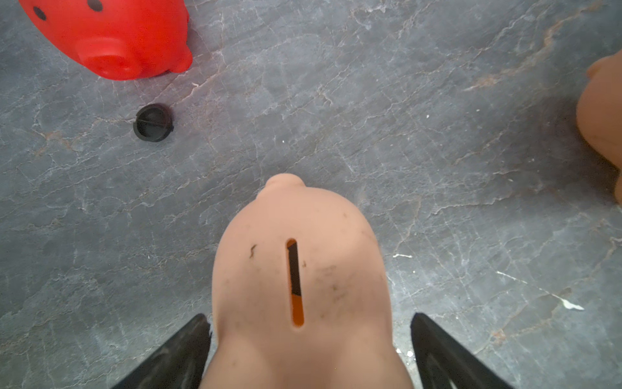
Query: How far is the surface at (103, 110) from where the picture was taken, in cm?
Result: 21.8 cm
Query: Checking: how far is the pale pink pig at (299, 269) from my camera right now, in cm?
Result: 8.9 cm
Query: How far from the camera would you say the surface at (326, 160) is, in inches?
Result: 7.9 in
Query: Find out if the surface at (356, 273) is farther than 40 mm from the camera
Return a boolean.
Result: true
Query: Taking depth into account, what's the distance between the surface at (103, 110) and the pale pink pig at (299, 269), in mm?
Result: 263 mm
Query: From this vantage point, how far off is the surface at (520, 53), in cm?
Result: 21.1 cm
